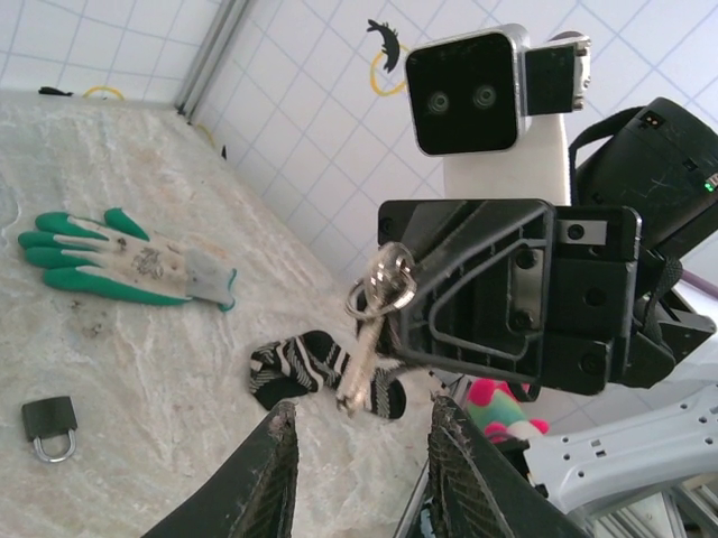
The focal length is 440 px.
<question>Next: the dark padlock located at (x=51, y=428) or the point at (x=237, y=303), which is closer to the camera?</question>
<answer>the dark padlock located at (x=51, y=428)</answer>
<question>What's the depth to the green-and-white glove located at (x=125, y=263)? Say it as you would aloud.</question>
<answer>four hundred sixty-seven millimetres</answer>
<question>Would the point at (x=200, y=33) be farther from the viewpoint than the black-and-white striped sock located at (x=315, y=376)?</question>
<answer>yes</answer>
